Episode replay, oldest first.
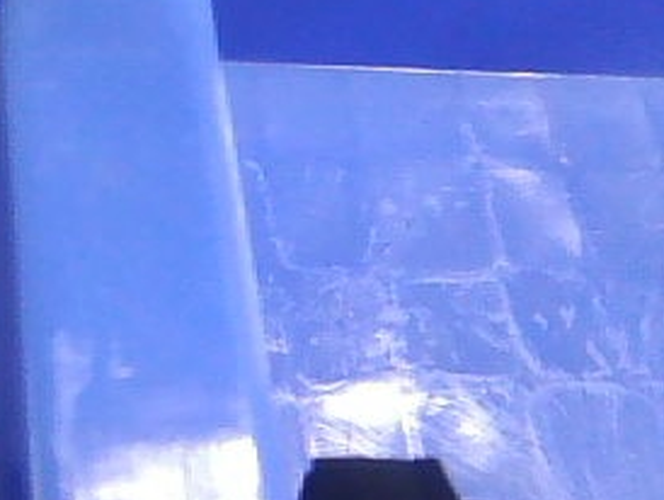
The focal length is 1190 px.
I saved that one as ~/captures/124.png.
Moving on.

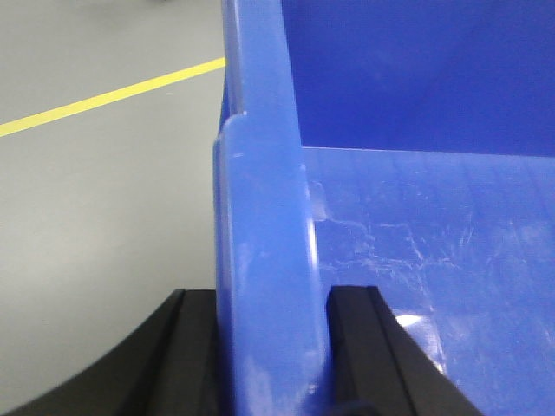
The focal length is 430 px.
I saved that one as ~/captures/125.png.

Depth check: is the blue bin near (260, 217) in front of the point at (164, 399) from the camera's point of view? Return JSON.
{"estimate": false}
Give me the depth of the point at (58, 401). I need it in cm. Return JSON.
{"estimate_cm": 7}
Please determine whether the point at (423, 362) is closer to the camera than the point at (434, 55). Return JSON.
{"estimate": true}
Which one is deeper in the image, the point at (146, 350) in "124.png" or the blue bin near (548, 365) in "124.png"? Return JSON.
{"estimate": "blue bin near (548, 365) in \"124.png\""}
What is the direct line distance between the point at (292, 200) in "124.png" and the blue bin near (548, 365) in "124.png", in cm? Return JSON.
{"estimate_cm": 8}
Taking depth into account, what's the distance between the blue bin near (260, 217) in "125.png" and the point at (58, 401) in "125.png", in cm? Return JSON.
{"estimate_cm": 5}
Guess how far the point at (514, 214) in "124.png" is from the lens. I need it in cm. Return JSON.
{"estimate_cm": 33}
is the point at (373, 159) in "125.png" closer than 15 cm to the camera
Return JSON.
{"estimate": false}
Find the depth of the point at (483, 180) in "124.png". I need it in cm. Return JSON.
{"estimate_cm": 33}
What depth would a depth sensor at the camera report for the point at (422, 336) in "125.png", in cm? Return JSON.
{"estimate_cm": 28}
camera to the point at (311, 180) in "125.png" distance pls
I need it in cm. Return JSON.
{"estimate_cm": 33}
